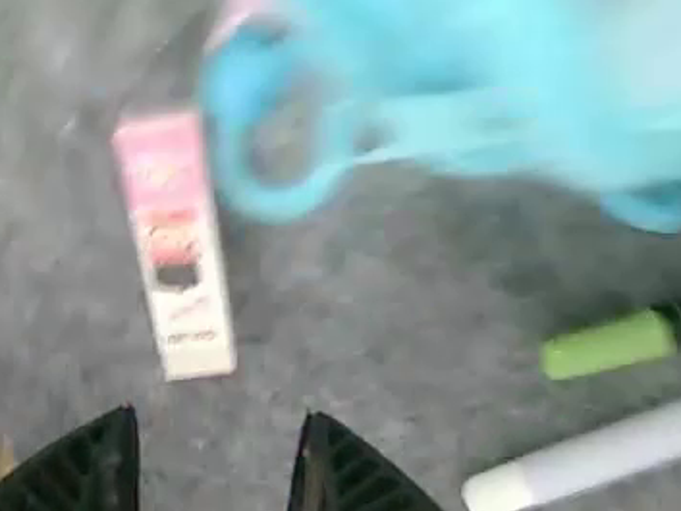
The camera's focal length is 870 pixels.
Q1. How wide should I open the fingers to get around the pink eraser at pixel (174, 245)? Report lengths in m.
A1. roughly 0.017 m

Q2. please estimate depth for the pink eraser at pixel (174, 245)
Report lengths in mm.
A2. roughly 180 mm

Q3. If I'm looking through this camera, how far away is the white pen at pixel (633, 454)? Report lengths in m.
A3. roughly 0.201 m

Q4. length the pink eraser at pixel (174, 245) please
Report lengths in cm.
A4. roughly 6.0 cm

